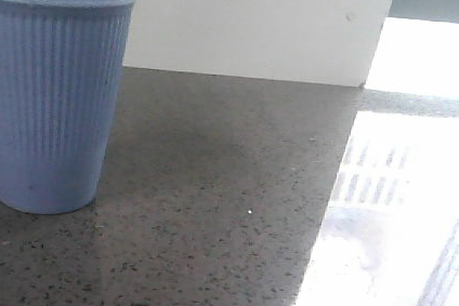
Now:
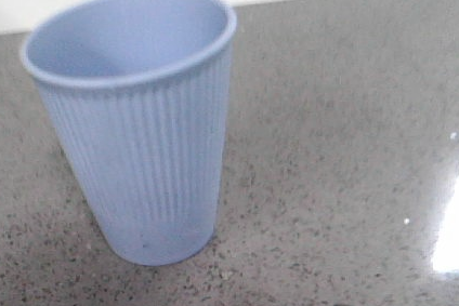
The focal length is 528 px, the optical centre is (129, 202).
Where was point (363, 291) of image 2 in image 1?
[207, 248]
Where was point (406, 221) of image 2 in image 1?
[249, 211]
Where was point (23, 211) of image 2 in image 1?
out of view
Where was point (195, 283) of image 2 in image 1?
[70, 229]
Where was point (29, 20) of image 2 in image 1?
out of view
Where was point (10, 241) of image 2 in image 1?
out of view
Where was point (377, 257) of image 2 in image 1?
[223, 229]
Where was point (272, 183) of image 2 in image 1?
[148, 176]
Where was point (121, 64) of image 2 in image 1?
hidden
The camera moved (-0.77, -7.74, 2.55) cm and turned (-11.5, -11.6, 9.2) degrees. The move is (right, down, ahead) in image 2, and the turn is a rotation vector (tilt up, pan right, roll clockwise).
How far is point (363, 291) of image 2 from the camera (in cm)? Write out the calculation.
In image 1: (207, 248)
Lens distortion: small
Corrected for the turn = (207, 248) rotated by (11.5, 11.6, -9.2) degrees = (320, 118)
Shift in y = 118 - 291 = -173 px
Pixels from centre = 118 - 202 = -84 px
Depth = (focal length · move down - pixels from centre · move ahead) / shift = (528 · (-7.74) - (-84) · 2.55) / (-173) = (-4086.72 - (-214.2)) / (-173) = -3872.52 / (-173) = 22.4 cm
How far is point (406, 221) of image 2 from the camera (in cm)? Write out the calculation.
In image 1: (249, 211)
Lens distortion: small
Corrected for the turn = (249, 211) rotated by (11.5, 11.6, -9.2) degrees = (363, 70)
Shift in y = 70 - 221 = -151 px
Pixels from centre = 70 - 202 = -132 px
Depth = (focal length · move down - pixels from centre · move ahead) / shift = (528 · (-7.74) - (-132) · 2.55) / (-151) = (-4086.72 - (-336.6)) / (-151) = -3750.12 / (-151) = 24.8 cm
